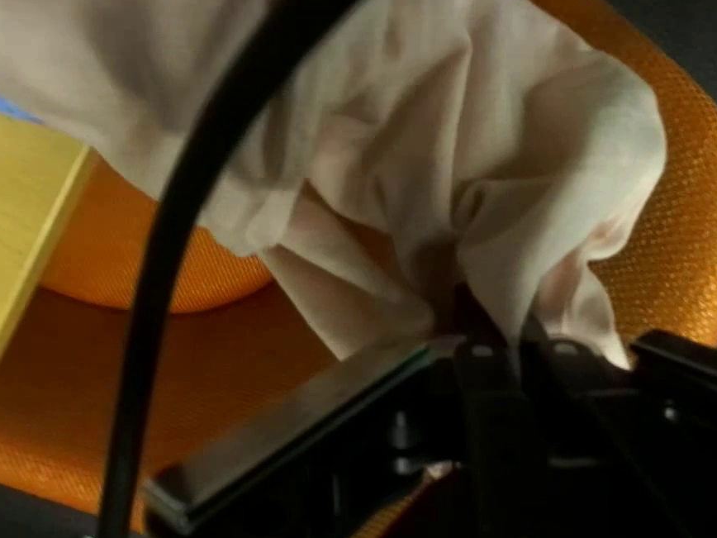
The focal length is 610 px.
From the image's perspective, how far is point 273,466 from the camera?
0.091m

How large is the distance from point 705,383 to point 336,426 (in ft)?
0.229

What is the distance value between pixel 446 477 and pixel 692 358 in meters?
0.060

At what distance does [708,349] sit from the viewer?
0.122 metres

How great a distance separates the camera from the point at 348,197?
0.563ft

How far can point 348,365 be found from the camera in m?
0.119

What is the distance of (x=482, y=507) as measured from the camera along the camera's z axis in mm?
74

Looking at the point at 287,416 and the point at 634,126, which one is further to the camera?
the point at 634,126

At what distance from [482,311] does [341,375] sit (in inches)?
1.84

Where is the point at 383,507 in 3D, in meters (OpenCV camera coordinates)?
(0.005, 0.046, 0.116)

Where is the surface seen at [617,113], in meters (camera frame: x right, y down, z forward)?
(0.070, -0.042, 0.161)

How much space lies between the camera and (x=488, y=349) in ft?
0.410

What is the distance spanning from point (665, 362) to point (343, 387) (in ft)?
0.209

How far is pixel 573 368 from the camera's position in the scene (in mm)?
118

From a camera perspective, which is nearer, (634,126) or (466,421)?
(466,421)

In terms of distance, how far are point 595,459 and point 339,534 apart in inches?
1.81

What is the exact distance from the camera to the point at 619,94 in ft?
0.535

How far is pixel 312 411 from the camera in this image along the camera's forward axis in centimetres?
10.4

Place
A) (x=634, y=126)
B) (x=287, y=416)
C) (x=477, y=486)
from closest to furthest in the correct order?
(x=477, y=486), (x=287, y=416), (x=634, y=126)

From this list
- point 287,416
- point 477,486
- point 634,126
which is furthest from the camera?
point 634,126

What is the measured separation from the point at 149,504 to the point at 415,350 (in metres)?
0.058

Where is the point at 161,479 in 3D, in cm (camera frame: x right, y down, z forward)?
(-2.8, 3.0, 8.9)

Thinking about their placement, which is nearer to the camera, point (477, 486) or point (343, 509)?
point (477, 486)
